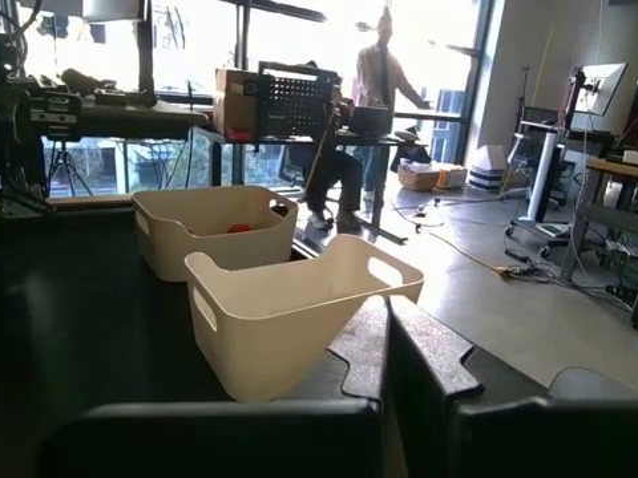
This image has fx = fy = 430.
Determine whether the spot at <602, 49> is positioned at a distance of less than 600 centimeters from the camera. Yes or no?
Yes
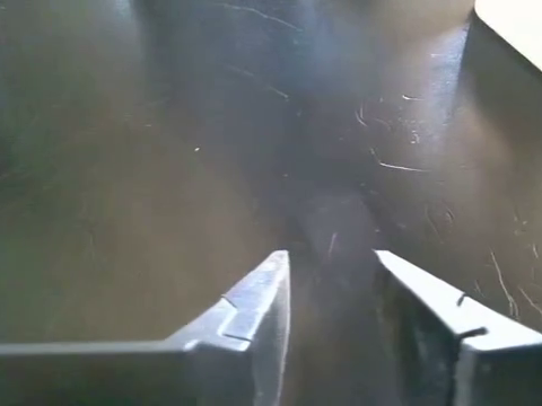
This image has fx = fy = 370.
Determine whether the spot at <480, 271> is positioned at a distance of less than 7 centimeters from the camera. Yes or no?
No
